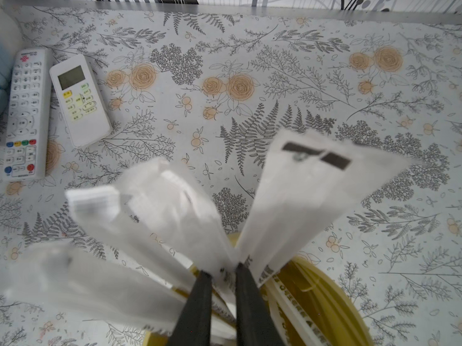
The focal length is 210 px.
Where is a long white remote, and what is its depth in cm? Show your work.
Location: (25, 160)
Edges: (23, 179), (33, 48)
Apparent size = √((33 - 23)² + (179 - 48)²) = 131 px
Physical size ≈ 17.9 cm
Distance = focal length × physical size / apparent size = 210 × 17.9 / 131 = 28.7 cm
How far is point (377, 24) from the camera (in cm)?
31.2
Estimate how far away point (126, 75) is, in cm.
31.3
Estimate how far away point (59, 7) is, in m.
0.35
